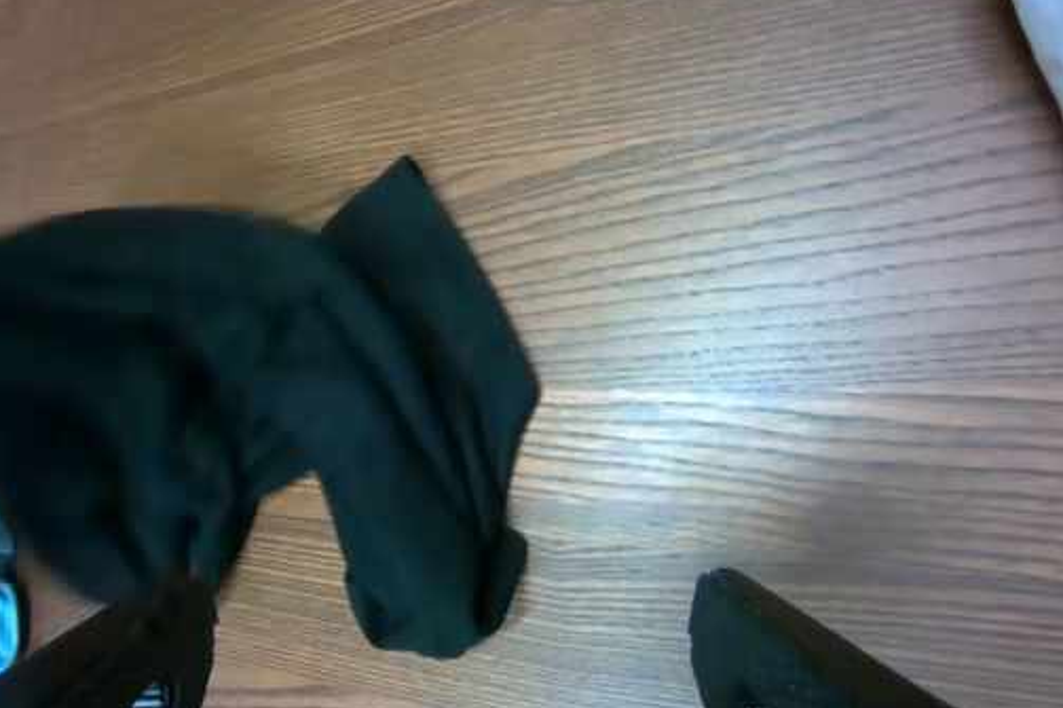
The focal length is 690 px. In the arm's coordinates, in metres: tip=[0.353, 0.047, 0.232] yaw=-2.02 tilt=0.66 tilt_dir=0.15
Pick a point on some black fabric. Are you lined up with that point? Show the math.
Black fabric: at (191, 354)
Going straight down, the gripper lands at: (662, 476)
Error right in the picture ~ -0.275 m
Error up in the picture ~ 0.065 m
Picture right, in the arm's axes = (cos(yaw), sin(yaw)) = (cos(-2.02), sin(-2.02)) = (-0.434, -0.901)
Picture up, in the arm's axes = (-sin(yaw), cos(yaw)) = (0.901, -0.434)
Move = error right * picture right + error up * picture up = -0.275 * (-0.434, -0.901) + 0.065 * (0.901, -0.434) = (0.178, 0.220) m
New position = tip + move = (0.353, 0.047) + (0.178, 0.220) = (0.531, 0.267) m
Length of the move = sqrt(0.178**2 + 0.220**2) = 0.283 m
Lined up (within 0.02 m)? 0.283 >= 0.02, so no
